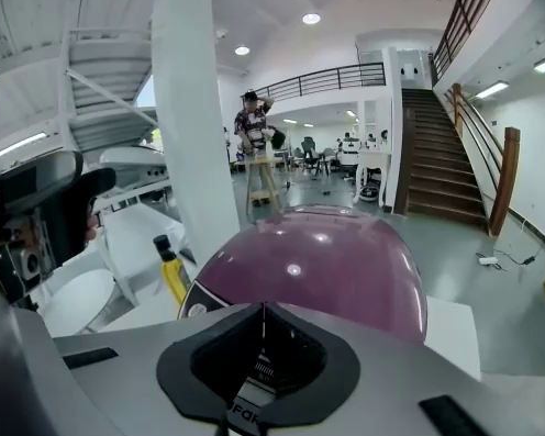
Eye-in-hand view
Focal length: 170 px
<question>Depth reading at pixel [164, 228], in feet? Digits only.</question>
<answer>3.9</answer>
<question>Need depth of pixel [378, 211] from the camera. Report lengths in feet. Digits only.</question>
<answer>6.5</answer>
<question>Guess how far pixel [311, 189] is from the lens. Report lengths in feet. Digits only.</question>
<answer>10.7</answer>
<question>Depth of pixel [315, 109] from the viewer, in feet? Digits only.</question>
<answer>17.8</answer>
